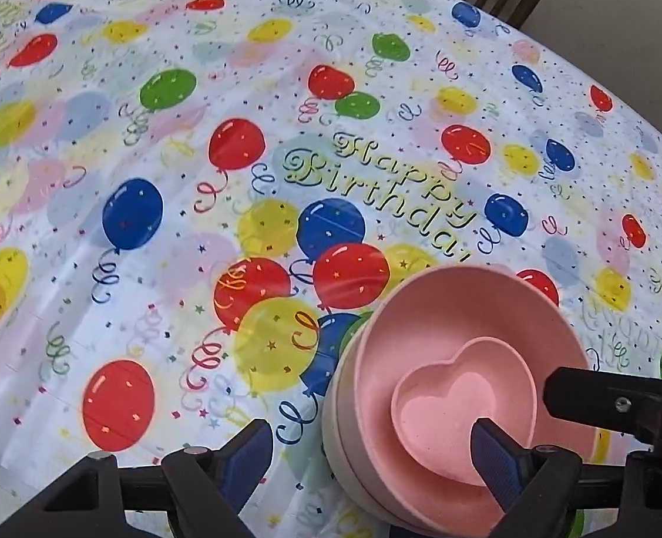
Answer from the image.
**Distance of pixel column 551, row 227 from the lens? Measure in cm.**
32.9cm, roughly.

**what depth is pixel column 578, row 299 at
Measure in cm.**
Depth: 29.8cm.

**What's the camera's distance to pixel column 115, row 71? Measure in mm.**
Looks like 311mm.

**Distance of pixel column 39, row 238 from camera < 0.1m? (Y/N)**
N

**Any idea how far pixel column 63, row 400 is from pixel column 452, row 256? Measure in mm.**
roughly 254mm

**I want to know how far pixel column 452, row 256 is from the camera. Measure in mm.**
Somewhere near 290mm.

